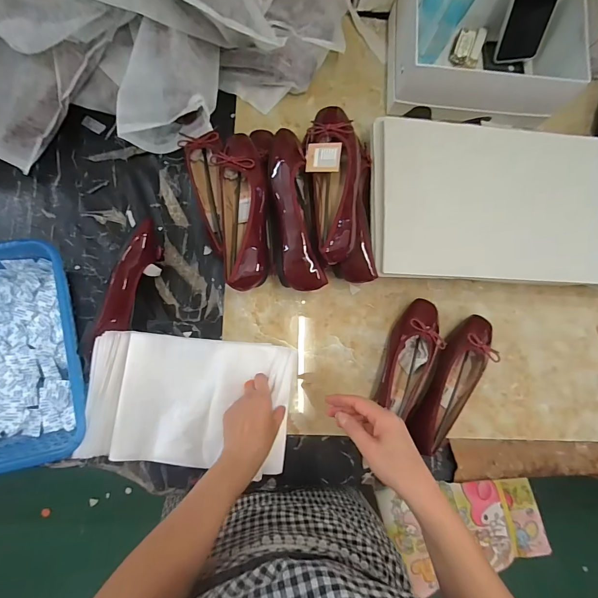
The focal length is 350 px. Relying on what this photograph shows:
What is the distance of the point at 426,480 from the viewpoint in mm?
368

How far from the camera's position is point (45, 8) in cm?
48.3

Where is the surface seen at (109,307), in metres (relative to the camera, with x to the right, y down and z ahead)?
(-0.307, 0.014, 0.549)

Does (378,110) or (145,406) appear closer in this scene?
(145,406)

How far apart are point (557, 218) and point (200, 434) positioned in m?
0.738

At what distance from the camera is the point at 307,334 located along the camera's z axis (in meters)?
0.623

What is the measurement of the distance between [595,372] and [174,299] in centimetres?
79.9

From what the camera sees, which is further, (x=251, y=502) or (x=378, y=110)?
(x=378, y=110)

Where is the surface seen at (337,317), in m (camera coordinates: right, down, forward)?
(0.069, 0.036, 0.633)

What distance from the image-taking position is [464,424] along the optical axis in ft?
2.072

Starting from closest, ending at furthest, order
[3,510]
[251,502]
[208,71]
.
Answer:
[251,502]
[208,71]
[3,510]

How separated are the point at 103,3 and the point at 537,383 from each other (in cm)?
92.7

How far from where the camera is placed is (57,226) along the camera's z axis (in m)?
0.609

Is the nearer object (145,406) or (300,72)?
(145,406)

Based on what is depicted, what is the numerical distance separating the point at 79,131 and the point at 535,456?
40.32 inches

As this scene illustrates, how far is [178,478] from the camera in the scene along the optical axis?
57.1cm

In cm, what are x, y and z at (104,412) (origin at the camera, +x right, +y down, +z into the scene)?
(-30.9, 18.1, 53.5)

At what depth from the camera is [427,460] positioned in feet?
2.050

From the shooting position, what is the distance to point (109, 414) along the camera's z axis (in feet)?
1.757

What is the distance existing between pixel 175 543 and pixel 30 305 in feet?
1.553

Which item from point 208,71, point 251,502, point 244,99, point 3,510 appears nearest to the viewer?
point 251,502

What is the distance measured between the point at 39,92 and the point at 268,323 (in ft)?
1.735

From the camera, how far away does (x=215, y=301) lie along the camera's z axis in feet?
2.038
